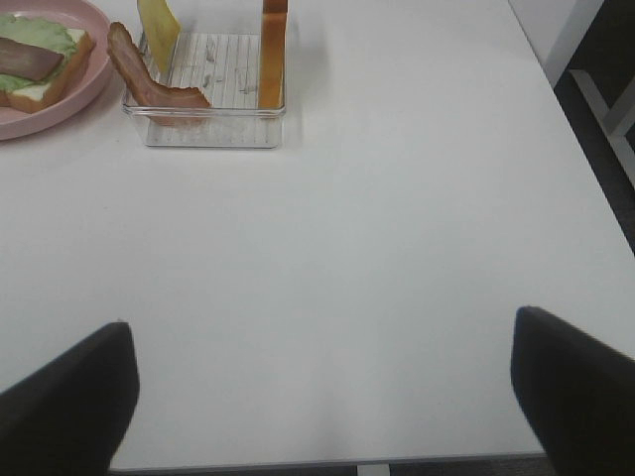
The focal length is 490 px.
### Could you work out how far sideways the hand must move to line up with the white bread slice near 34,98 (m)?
left: 0.238 m

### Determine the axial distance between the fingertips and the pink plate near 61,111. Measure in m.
approx. 0.336 m

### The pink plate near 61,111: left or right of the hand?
left

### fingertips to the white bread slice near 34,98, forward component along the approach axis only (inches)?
approx. 13.6 in

